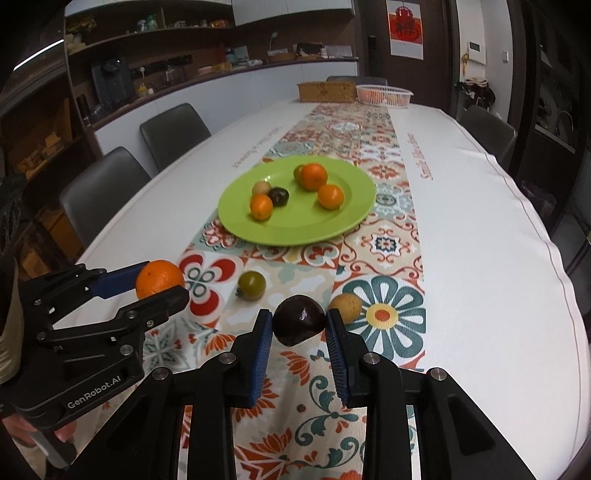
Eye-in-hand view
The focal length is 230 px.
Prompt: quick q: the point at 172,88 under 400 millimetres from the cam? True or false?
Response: false

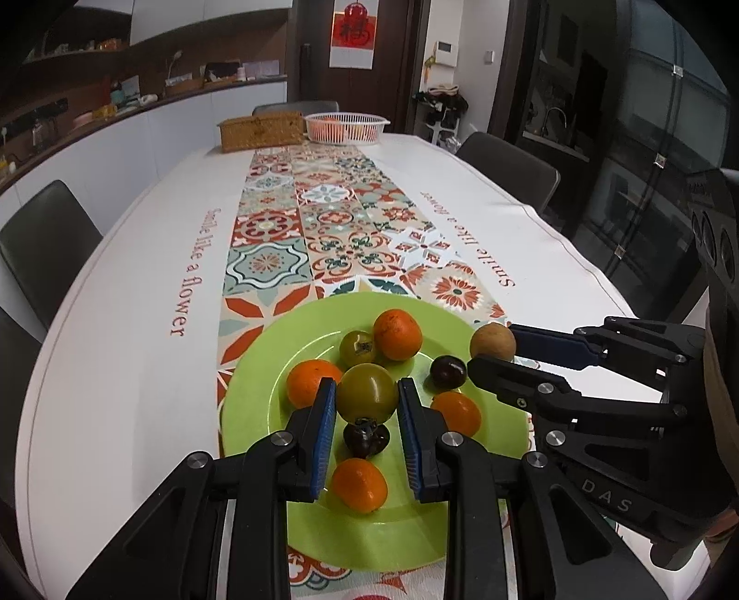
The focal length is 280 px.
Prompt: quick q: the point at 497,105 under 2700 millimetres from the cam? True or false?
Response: true

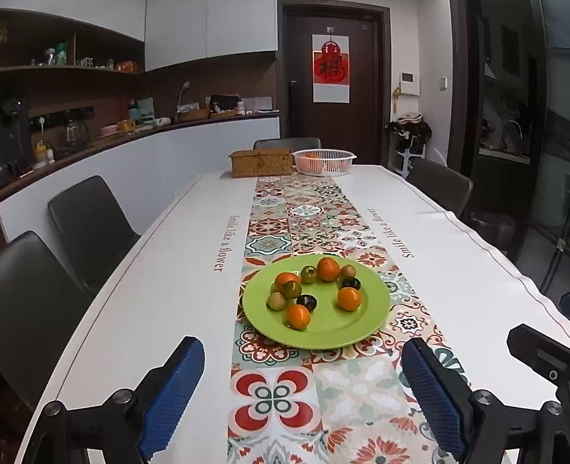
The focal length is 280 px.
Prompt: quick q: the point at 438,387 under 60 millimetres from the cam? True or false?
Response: false

